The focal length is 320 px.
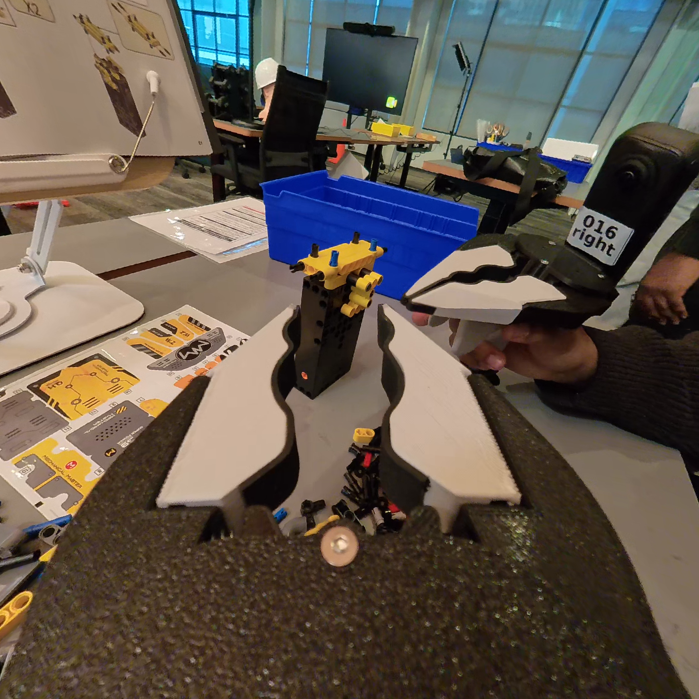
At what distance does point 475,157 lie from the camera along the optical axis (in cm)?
136.8

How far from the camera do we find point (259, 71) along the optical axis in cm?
216.1

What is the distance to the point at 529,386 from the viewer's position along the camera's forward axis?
1.142 ft

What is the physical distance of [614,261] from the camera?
224 millimetres

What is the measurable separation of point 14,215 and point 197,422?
2.954 meters

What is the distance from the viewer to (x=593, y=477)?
26.3 cm

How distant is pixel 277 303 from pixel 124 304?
0.509ft

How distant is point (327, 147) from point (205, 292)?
9.065ft

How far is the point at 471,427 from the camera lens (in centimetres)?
7.9

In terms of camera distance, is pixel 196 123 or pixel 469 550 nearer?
pixel 469 550

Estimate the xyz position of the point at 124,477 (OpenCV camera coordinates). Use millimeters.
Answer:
(-46, 26, 66)

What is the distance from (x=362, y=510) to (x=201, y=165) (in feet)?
14.802

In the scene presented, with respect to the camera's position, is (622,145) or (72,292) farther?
(72,292)

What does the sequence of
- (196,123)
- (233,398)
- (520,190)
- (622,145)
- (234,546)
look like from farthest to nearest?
(520,190)
(196,123)
(622,145)
(233,398)
(234,546)

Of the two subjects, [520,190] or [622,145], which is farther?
[520,190]

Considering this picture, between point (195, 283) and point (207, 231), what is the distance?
181 mm

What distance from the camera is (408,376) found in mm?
95

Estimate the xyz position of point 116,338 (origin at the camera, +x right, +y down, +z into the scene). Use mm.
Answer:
(-212, -11, 286)

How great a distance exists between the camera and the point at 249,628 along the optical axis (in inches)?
1.73

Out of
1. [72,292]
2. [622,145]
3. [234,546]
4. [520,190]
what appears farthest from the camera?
[520,190]

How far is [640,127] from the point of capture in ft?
0.613

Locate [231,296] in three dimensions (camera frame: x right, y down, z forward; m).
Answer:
(-0.141, -0.064, 0.377)
